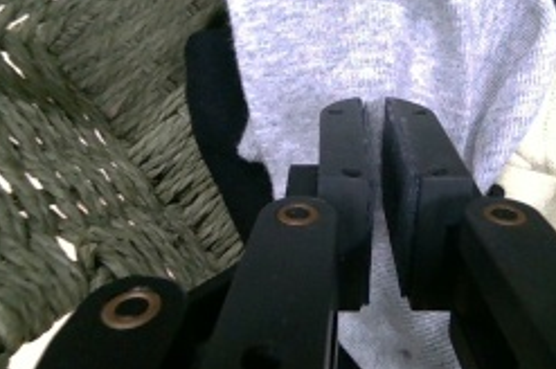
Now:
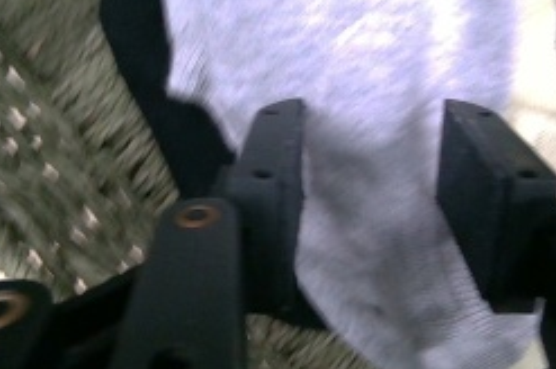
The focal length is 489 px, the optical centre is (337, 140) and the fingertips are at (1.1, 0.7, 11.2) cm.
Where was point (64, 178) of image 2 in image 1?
[144, 233]
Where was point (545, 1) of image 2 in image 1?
out of view
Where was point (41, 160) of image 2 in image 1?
[126, 217]
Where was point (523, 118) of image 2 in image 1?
out of view
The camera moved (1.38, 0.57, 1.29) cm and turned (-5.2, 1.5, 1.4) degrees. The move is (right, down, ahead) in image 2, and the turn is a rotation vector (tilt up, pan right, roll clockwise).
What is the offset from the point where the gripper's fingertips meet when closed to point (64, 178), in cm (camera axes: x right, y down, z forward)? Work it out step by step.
Match in image 1: (144, 233)
Lens distortion: small
With the camera's turn undone = (144, 233) rotated by (5.2, -1.5, -1.4) degrees = (134, 193)
Disparity in x = 134 - 64 = 70 px
Pixels from centre = 134 - 337 = -203 px
Depth = (focal length * move right - pixels from centre * move ahead) / disparity = (489 * 1.38 - (-203) * 1.29) / 70 = (674.82 - (-261.87)) / 70 = 936.69 / 70 = 13.4 cm
Right of the camera = (x - centre x) * depth / focal length = (64 - 337) * 13.4 / 489 = -7.5 cm
Down from the camera = (y - centre y) * depth / focal length = (178 - 140) * 13.4 / 489 = 1.0 cm
From the fingertips = (right, down, depth) - fingertips = (-7.5, 1.0, 13.4) - (1.1, 0.7, 11.2) = (-8.6, 0.3, 2.2) cm
Between the fingers? no
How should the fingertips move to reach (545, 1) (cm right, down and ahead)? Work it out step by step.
Match in image 1: out of view, so can't triangulate
Depth ≈ 12.8 cm
Right of the camera = (x - centre x) * depth / focal length = (545 - 337) * 12.8 / 489 = 5.4 cm
Down from the camera = (y - centre y) * depth / focal length = (1 - 140) * 12.8 / 489 = -3.6 cm
From the fingertips = (right, down, depth) - fingertips = (5.4, -3.6, 12.8) - (1.1, 0.7, 11.2) = (4.3, -4.3, 1.6) cm
Between the fingers? no
